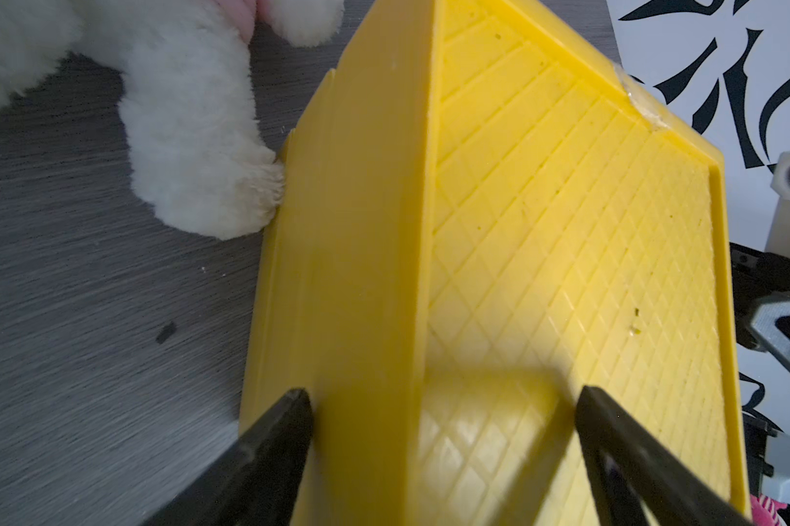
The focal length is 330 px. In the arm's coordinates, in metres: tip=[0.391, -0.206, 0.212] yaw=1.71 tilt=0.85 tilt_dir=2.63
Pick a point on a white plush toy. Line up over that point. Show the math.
White plush toy: at (155, 8)
Spot straight below the gripper: (438, 407)
Gap right in the picture ≈ -0.093 m
Gap up in the picture ≈ 0.164 m
Picture right, in the arm's axes = (cos(yaw), sin(yaw)) = (cos(1.71), sin(1.71)) = (-0.139, 0.990)
Picture up, in the arm's axes = (-sin(yaw), cos(yaw)) = (-0.990, -0.139)
Move = gap right × picture right + gap up × picture up = -0.093 × (-0.139, 0.990) + 0.164 × (-0.990, -0.139) = (-0.149, -0.115) m
Target = tip + move = (0.391, -0.206) + (-0.149, -0.115) = (0.242, -0.321) m
Distance to move = √((-0.149)² + (-0.115)²) = 0.188 m
Lined up before the move (within 0.02 m)? 0.188 ≥ 0.02, so no
